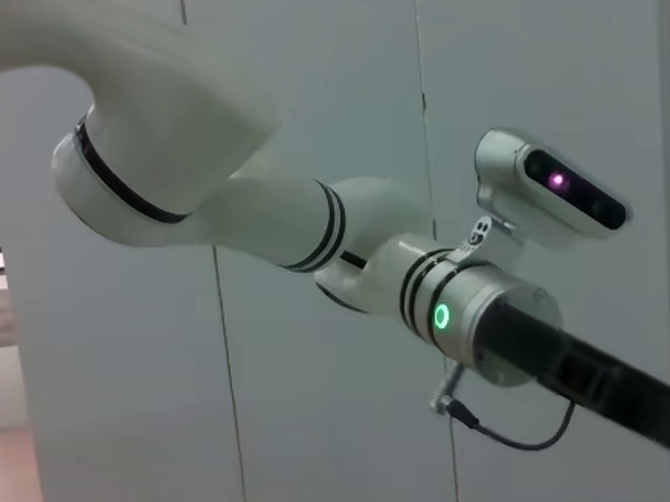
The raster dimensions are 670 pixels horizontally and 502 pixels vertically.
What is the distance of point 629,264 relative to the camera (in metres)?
1.267

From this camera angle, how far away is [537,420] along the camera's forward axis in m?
1.323

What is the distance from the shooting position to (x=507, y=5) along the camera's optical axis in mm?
1228

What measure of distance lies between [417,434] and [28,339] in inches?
24.21

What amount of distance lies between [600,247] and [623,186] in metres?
0.089

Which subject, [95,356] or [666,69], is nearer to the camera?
[666,69]

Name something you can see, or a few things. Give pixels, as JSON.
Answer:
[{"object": "black bar", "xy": [663, 415]}]

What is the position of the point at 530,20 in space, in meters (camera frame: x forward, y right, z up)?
(1.228, 0.260, 0.307)

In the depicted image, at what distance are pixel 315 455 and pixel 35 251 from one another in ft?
1.718

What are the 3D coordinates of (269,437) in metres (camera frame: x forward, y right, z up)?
(1.447, -0.102, -0.291)

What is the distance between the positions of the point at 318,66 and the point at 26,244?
524 mm

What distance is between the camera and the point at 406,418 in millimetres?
1406

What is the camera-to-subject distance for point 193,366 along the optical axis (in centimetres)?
143.9

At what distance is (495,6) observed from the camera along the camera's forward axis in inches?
48.43

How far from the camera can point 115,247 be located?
140.1 centimetres

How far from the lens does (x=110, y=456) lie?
1.488 m
